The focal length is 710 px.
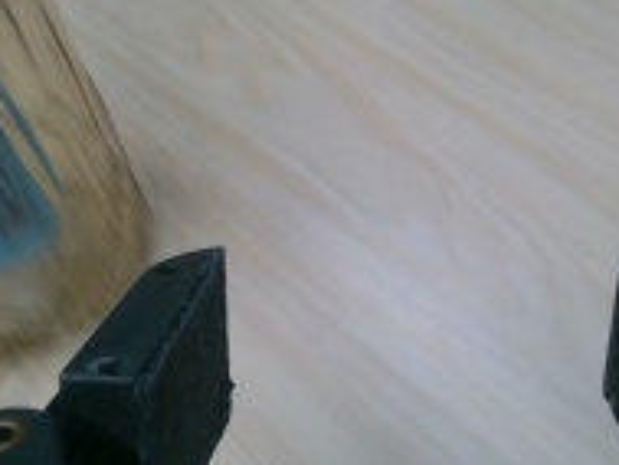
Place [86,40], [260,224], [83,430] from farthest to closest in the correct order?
[86,40] → [260,224] → [83,430]

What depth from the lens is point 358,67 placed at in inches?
10.79

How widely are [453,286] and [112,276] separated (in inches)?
4.03

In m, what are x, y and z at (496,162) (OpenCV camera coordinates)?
(0.062, -0.023, 0.233)

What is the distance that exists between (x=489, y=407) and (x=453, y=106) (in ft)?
0.379

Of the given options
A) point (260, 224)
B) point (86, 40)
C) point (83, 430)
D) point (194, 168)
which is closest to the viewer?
point (83, 430)

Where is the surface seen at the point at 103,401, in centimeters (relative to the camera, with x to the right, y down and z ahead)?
(-2.0, 1.6, 6.9)

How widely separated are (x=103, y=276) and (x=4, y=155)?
55 millimetres

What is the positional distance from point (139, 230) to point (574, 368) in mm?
136

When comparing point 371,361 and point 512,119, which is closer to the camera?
point 371,361

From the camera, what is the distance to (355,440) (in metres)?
0.180

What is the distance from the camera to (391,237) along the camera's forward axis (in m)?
0.220

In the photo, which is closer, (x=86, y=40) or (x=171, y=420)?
(x=171, y=420)

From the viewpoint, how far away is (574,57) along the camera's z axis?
0.259 m

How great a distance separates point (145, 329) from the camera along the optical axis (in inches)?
3.12

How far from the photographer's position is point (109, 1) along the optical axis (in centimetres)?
33.0

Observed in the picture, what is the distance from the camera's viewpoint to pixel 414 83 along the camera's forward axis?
0.862 feet

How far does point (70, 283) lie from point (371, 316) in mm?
86

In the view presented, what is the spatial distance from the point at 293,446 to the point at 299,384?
0.018 m

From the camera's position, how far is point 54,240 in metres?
0.195

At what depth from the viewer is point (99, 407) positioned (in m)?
0.069

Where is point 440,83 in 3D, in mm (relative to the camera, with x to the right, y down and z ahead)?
(48, -55, 261)

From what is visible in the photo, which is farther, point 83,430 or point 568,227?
point 568,227
